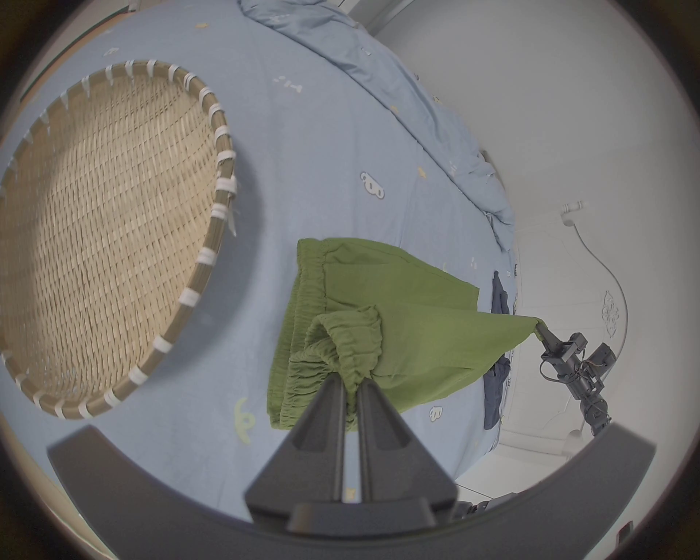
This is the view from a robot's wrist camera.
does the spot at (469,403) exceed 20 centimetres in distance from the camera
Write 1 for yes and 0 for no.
1
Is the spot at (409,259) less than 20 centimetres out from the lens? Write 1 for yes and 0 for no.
0
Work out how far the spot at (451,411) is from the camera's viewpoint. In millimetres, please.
Around 366 millimetres.
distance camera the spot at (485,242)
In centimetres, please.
Around 61.0 centimetres.
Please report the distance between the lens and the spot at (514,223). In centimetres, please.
Around 71.3 centimetres.
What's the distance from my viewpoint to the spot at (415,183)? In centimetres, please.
Around 35.9 centimetres.
